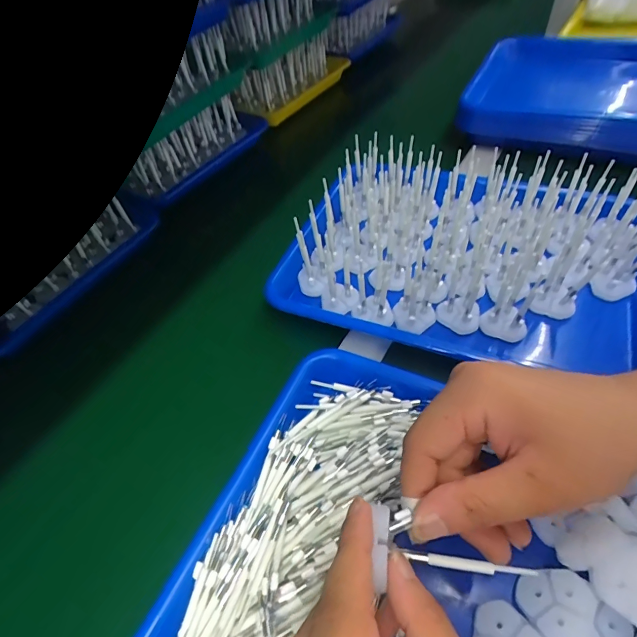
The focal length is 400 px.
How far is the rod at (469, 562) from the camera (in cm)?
18.8
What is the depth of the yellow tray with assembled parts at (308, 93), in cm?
69.0
